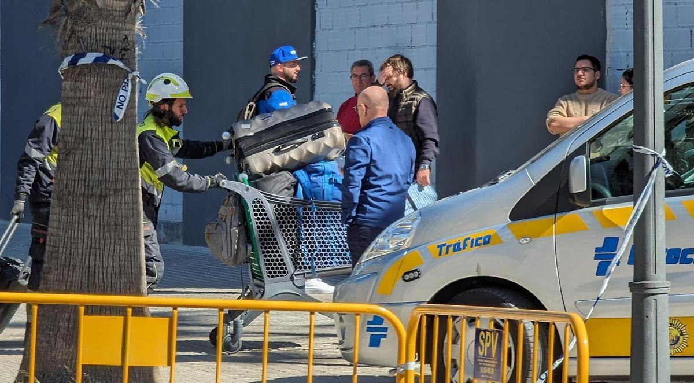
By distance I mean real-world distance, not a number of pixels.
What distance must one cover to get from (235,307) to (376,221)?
5372 mm

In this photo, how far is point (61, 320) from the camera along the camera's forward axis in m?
11.1

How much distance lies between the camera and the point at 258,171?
1498 centimetres

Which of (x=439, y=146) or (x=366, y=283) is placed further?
(x=439, y=146)

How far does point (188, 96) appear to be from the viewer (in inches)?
608

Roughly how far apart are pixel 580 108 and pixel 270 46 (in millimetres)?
9115

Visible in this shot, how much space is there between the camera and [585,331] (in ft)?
28.0

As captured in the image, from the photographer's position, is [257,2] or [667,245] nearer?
[667,245]

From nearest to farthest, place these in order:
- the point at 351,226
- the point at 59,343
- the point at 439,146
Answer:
the point at 59,343, the point at 351,226, the point at 439,146

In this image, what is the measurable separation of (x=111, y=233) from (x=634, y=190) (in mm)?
3116

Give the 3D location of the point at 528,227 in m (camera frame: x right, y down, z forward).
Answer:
(0.99, 0.20, 11.68)

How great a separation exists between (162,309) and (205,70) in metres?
17.2

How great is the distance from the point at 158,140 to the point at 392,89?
4.22 m

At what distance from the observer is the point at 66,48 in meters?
11.3

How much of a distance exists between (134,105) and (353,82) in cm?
978

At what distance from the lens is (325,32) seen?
2531cm

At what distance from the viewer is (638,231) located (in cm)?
909

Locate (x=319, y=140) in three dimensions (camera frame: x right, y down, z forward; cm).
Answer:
(-19, -35, 1499)

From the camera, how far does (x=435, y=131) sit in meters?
18.4

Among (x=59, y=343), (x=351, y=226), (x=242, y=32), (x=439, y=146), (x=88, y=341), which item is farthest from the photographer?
(x=242, y=32)

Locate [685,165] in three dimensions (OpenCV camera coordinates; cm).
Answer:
(181, -14, 1147)

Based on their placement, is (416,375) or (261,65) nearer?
(416,375)

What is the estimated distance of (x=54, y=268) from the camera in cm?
1120
